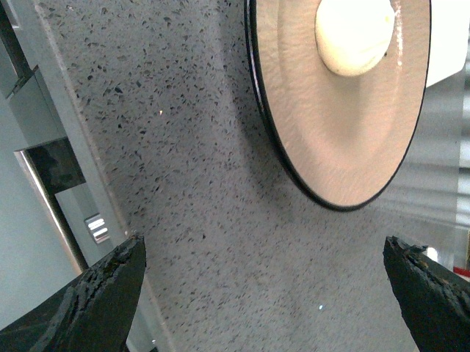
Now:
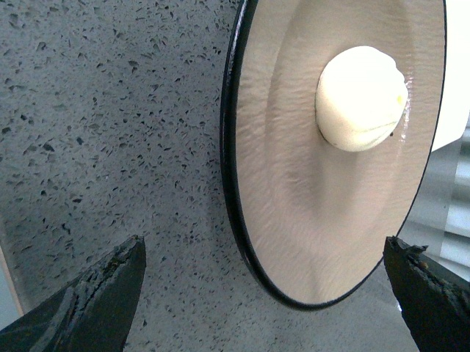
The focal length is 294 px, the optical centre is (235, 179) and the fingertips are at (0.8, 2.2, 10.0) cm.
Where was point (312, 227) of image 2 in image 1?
[328, 147]
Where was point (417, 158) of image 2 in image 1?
[415, 82]
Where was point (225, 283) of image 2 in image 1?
[261, 206]
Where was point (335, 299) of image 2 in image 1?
[358, 205]
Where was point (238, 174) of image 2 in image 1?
[265, 84]
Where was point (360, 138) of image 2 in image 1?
[358, 60]
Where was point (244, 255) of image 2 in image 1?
[276, 157]
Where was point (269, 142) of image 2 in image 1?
[283, 70]
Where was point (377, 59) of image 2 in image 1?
out of view
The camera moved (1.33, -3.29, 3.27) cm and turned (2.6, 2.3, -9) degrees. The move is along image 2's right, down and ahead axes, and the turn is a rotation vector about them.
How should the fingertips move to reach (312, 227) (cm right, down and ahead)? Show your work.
In image 1: (328, 147)
Lens distortion: small
Corrected for the turn = (328, 147) rotated by (-2.6, -2.3, 9) degrees = (318, 174)
Parallax in y = 174 - 227 = -53 px
Pixels from centre = 174 - 179 = -5 px
Depth = (focal length * move down - pixels from centre * move ahead) / parallax = (294 * (-3.29) - (-5) * 3.27) / (-53) = (-967.26 - (-16.35)) / (-53) = -950.91 / (-53) = 17.9 cm
Right of the camera = (x - centre x) * depth / focal length = (312 - 235) * 17.9 / 294 = 4.7 cm
Down from the camera = (y - centre y) * depth / focal length = (227 - 179) * 17.9 / 294 = 2.9 cm
Offset = (right, down, depth) - fingertips = (4.7, 2.9, 17.9) - (0.8, 2.2, 10.0) = (3.9, 0.7, 7.9) cm
If I closed now, would that point be between the fingertips? no
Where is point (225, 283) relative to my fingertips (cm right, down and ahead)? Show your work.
In image 1: (261, 206)
Lens distortion: small
Corrected for the turn = (261, 206) rotated by (-2.6, -2.3, 9) degrees = (244, 222)
Parallax in y = 222 - 283 = -61 px
Pixels from centre = 222 - 179 = 43 px
Depth = (focal length * move down - pixels from centre * move ahead) / parallax = (294 * (-3.29) - 43 * 3.27) / (-61) = (-967.26 - 140.61) / (-61) = -1107.87 / (-61) = 18.2 cm
Right of the camera = (x - centre x) * depth / focal length = (225 - 235) * 18.2 / 294 = -0.6 cm
Down from the camera = (y - centre y) * depth / focal length = (283 - 179) * 18.2 / 294 = 6.4 cm
Offset = (right, down, depth) - fingertips = (-0.6, 6.4, 18.2) - (0.8, 2.2, 10.0) = (-1.4, 4.2, 8.2) cm
If I closed now, would that point be between the fingertips? no
